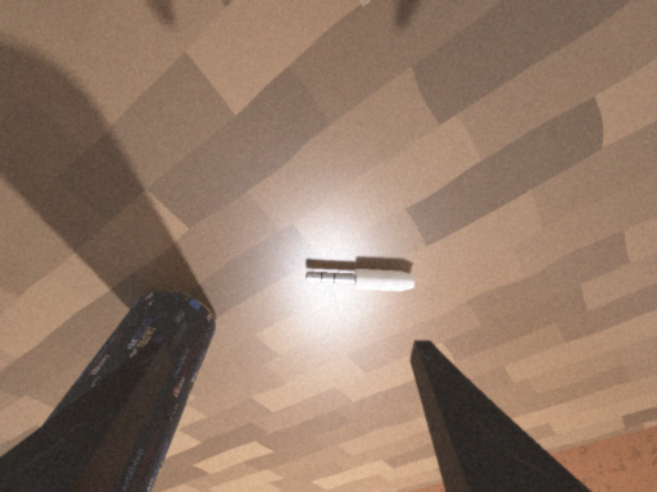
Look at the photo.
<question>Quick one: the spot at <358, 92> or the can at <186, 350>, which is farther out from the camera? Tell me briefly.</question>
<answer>The can at <186, 350>, I'd say.</answer>
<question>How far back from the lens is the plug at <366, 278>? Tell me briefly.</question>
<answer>Maybe 0.173 metres.</answer>
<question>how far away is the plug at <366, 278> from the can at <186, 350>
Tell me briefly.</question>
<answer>approx 0.108 metres</answer>
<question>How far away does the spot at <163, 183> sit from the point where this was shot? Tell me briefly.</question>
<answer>Close to 0.151 metres.</answer>
